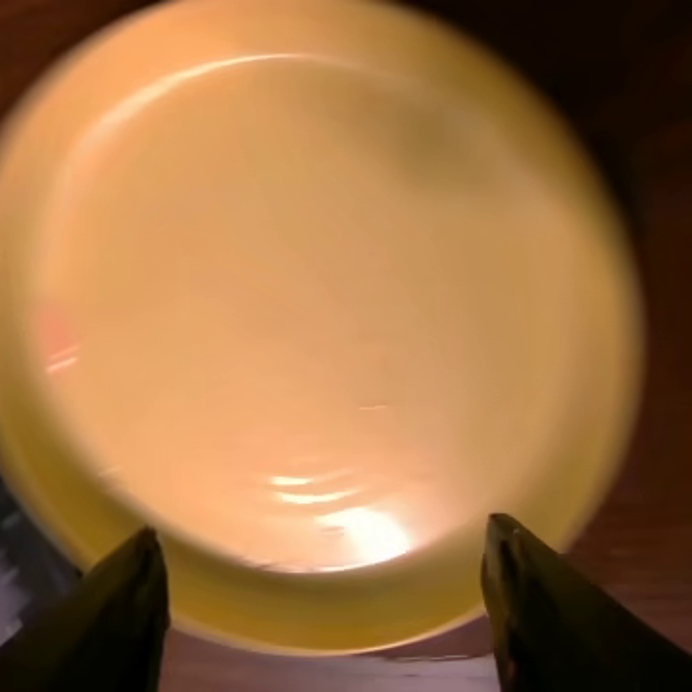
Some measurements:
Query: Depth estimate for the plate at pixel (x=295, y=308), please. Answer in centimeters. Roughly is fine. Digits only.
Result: 19
